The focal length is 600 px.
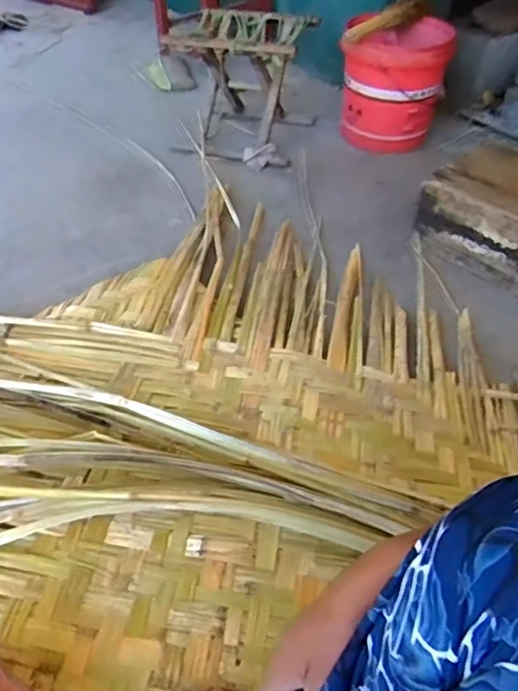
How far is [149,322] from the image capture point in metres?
1.021

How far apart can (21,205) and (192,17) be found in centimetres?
111.3

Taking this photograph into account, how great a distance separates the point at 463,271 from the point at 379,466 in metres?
0.551

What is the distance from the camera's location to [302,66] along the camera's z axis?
1994 millimetres

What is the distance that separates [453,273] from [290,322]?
396 millimetres

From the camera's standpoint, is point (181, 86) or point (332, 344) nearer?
point (332, 344)

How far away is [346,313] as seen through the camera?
1.058 m

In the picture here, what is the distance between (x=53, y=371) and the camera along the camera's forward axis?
0.928 metres

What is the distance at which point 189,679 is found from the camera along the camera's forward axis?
2.046ft

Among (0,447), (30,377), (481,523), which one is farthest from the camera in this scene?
(30,377)

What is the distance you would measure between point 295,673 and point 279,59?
128.8cm

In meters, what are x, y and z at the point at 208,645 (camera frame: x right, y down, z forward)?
(-0.055, 0.324, 0.657)

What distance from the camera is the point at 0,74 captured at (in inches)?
83.80

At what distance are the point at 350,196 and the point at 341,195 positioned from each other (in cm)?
2.0

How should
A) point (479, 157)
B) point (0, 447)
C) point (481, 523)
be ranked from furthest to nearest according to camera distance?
1. point (479, 157)
2. point (0, 447)
3. point (481, 523)

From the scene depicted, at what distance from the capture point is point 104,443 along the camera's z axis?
2.484ft

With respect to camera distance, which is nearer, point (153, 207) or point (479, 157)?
point (479, 157)

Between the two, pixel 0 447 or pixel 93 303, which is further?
pixel 93 303

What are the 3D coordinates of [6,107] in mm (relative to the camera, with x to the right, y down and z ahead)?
(-803, -759, 1867)

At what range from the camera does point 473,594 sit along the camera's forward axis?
29.0 cm

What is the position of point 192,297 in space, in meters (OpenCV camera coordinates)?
(-0.120, -0.086, 1.065)

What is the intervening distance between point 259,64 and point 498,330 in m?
0.824

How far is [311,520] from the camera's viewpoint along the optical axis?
2.272ft
